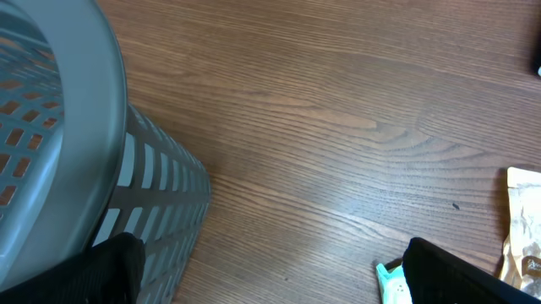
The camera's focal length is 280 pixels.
### The distance from the gripper fingertips to the grey slotted laundry basket at (102, 178) is what (centimetres)? Just the number.
5.8

